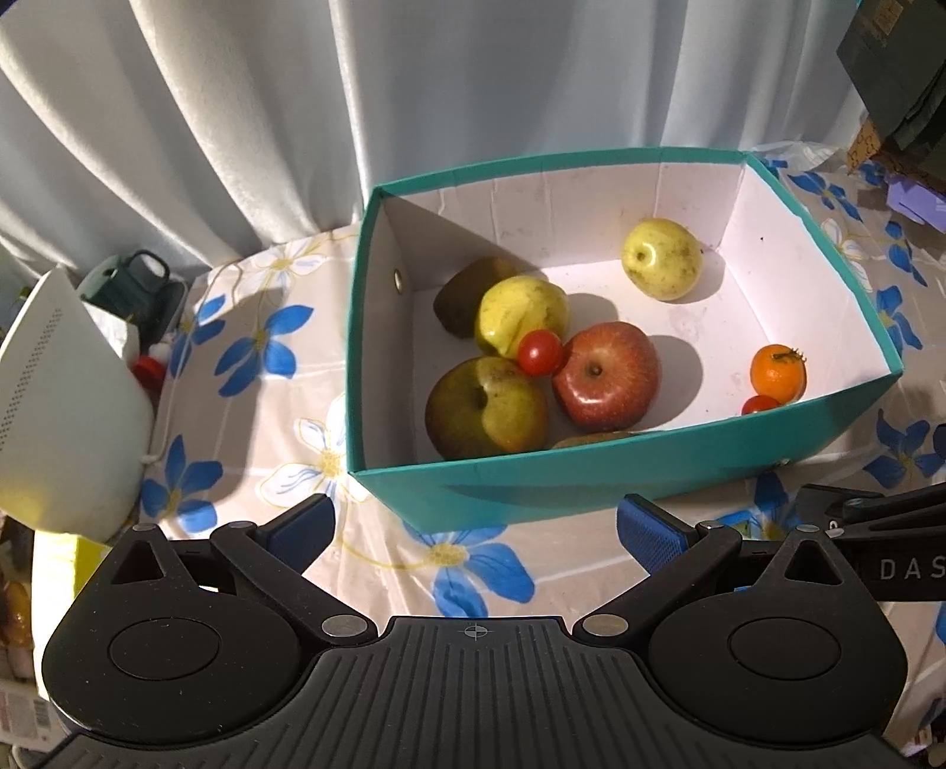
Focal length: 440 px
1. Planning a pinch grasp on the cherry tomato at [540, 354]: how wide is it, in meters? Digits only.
0.028
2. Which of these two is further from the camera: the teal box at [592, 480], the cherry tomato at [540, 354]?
cherry tomato
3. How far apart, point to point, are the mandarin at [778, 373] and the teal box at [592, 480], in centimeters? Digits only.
16.4
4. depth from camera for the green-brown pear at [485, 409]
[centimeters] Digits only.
23.4
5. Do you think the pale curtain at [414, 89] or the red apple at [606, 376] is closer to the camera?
red apple
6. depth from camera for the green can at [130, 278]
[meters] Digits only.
0.376
